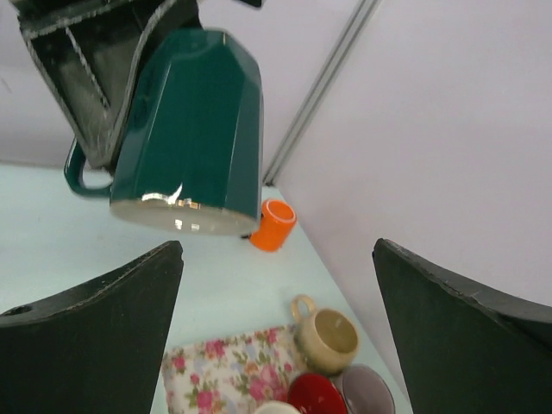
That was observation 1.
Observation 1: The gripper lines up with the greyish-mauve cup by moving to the right.
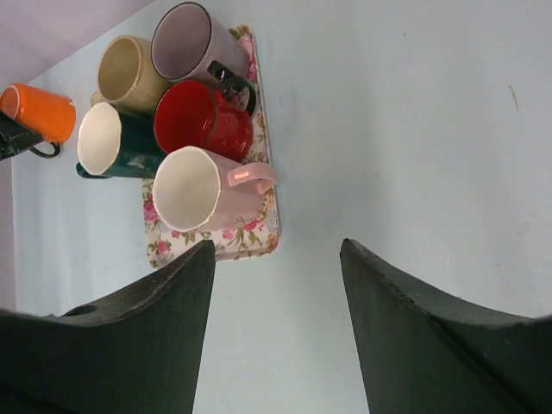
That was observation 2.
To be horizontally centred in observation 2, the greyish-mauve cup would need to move right.
